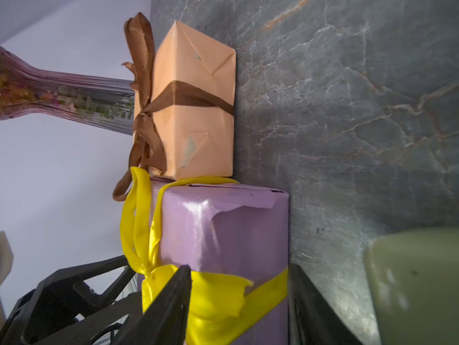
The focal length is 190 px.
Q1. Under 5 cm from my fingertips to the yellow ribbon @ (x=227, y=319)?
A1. yep

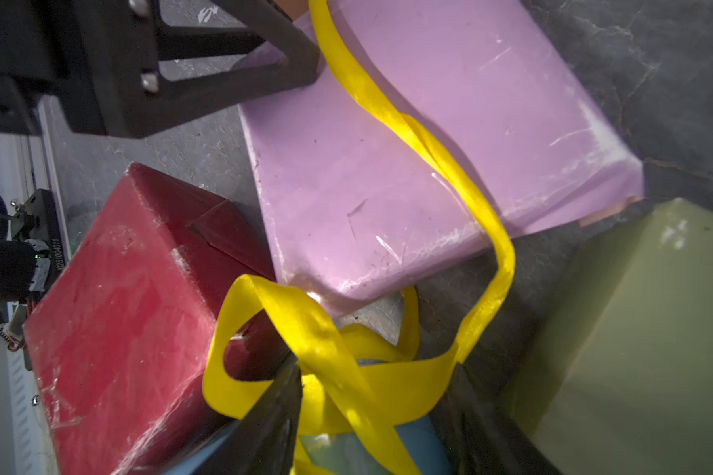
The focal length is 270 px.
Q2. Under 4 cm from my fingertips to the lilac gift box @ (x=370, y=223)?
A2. nope

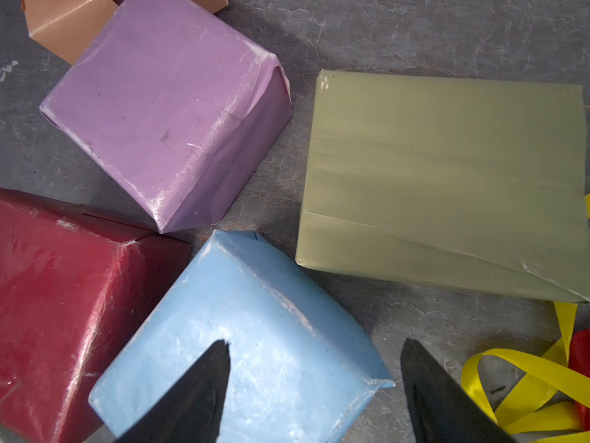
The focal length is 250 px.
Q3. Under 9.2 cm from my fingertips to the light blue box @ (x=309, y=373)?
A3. yep

